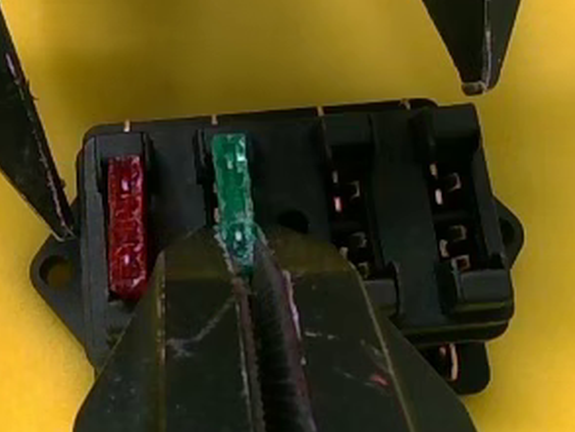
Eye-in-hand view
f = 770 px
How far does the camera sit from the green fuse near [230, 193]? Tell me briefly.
Somewhere near 10.5 cm.
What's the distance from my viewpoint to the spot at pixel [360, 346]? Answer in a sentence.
The camera is 7.0 cm from the spot at pixel [360, 346].
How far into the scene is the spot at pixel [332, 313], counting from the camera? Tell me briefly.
Roughly 7.2 cm from the viewpoint.
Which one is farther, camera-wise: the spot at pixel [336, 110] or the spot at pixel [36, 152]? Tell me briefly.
The spot at pixel [336, 110].
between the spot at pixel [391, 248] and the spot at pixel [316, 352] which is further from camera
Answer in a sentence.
I think the spot at pixel [391, 248].
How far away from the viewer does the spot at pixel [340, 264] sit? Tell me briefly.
Maybe 8.0 cm.
